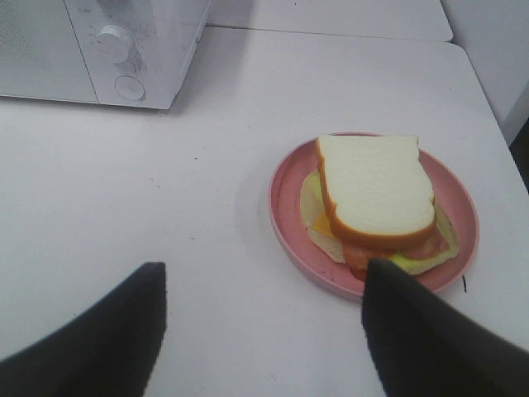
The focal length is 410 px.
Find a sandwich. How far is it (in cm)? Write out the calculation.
Pixel: (368, 206)
Opposite edges: (300, 208), (434, 201)
Span in pixels = sqrt((434 - 300)^2 + (208 - 201)^2) = 134 px
Physical span: about 13.0 cm
Depth = focal length * physical span / span in pixels = 410 * 13.0 / 134 = 39.8 cm
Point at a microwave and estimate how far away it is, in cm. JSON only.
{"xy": [121, 53], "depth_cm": 44.7}
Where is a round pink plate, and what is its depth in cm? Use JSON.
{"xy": [331, 275], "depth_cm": 39.1}
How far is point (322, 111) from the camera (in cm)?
56.0
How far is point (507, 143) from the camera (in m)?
0.56
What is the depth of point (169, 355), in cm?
34.8
